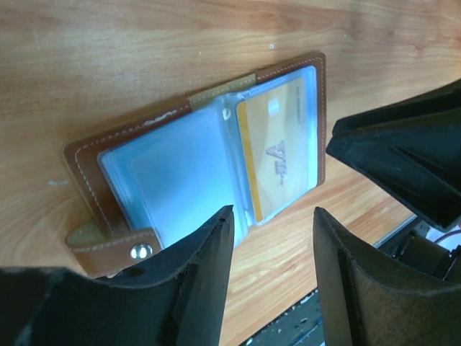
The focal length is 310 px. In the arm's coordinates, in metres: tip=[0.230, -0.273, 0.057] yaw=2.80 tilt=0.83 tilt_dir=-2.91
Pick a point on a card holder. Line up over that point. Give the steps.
Card holder: at (114, 158)
Spot straight below the gripper: (224, 182)
Gap right in the picture ≈ -0.053 m
Gap up in the picture ≈ 0.031 m
Picture right, in the arm's axes = (cos(yaw), sin(yaw)) = (cos(2.80), sin(2.80)) = (-0.942, 0.335)
Picture up, in the arm's axes = (-sin(yaw), cos(yaw)) = (-0.335, -0.942)
Move = gap right · picture right + gap up · picture up = -0.053 · (-0.942, 0.335) + 0.031 · (-0.335, -0.942) = (0.040, -0.047) m
Goal = tip + move = (0.230, -0.273) + (0.040, -0.047) = (0.270, -0.320) m
Distance to move = √(0.040² + (-0.047)²) = 0.062 m
Already lined up (within 0.02 m)? 0.062 ≥ 0.02, so no
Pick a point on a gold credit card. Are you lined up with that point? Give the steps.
Gold credit card: at (271, 114)
Spot straight below the gripper: (224, 182)
Gap right in the picture ≈ 0.036 m
Gap up in the picture ≈ 0.032 m
Picture right, in the arm's axes = (cos(yaw), sin(yaw)) = (cos(2.80), sin(2.80)) = (-0.942, 0.335)
Picture up, in the arm's axes = (-sin(yaw), cos(yaw)) = (-0.335, -0.942)
Move = gap right · picture right + gap up · picture up = 0.036 · (-0.942, 0.335) + 0.032 · (-0.335, -0.942) = (-0.045, -0.018) m
Goal = tip + move = (0.230, -0.273) + (-0.045, -0.018) = (0.185, -0.291) m
Distance to move = √((-0.045)² + (-0.018)²) = 0.048 m
Lined up (within 0.02 m)? 0.048 ≥ 0.02, so no
